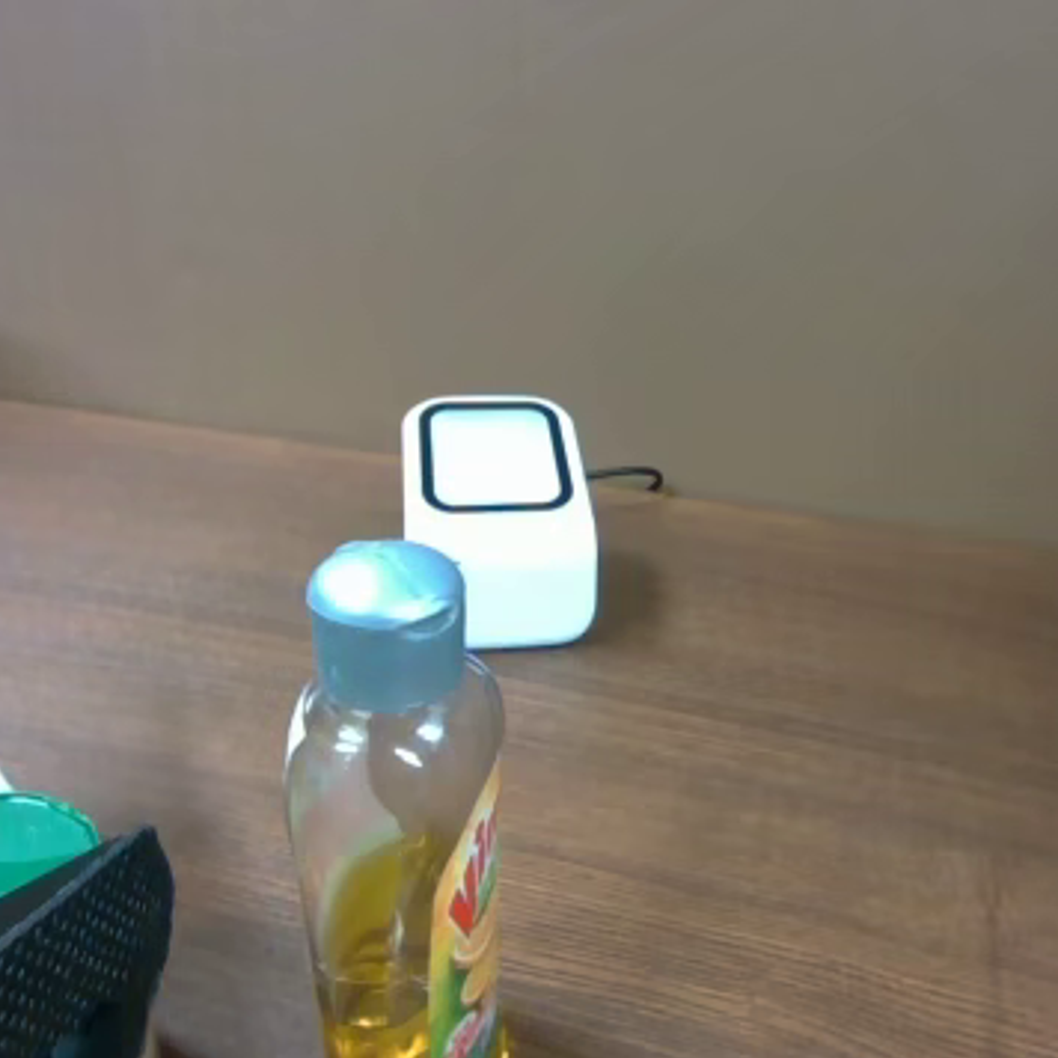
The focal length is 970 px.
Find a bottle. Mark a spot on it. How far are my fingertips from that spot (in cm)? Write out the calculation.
Where the fingertips would meet: at (633, 886), depth ~ 9.5 cm
Bottle: at (396, 711), depth ~ 19.3 cm
Forward = object depth - fingertip depth = 19.3 - 9.5 = 9.8 cm
Right of the fingertips ~ -4.8 cm
Down from the fingertips ~ 0.1 cm
Straight-line distance = sqrt(forward**2 + right**2 + down**2) = sqrt(9.8**2 + (-4.8)**2 + 0.1**2) = 10.9 cm
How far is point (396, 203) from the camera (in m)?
0.605
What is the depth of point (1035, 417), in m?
0.577
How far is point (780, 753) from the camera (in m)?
0.408
